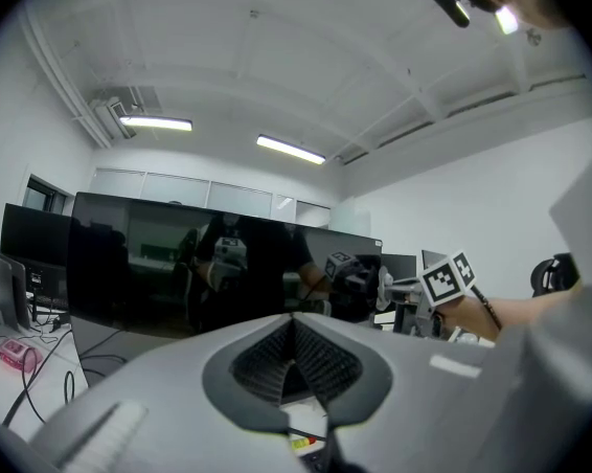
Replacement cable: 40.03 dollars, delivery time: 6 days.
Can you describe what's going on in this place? This looks like a white-walled office or lab with several screens and cables on the desks. A person's arm reaches in from the right, near a device carrying black-and-white square markers. A dark gripper is in the foreground, and a large glossy screen behind it reflects someone in dark clothes.
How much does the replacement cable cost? The replacement cable costs 40.03 dollars.
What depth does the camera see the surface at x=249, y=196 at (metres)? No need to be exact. 2.7 m
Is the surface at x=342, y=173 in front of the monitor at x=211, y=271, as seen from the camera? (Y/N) N
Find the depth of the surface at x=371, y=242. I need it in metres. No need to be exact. 0.3 m
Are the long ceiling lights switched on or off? The long ceiling lights are switched on.
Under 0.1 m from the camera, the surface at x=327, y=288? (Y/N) N
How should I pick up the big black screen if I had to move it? Hold the frame, not the glass.
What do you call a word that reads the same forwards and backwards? A word that reads the same both ways is called a palindrome.
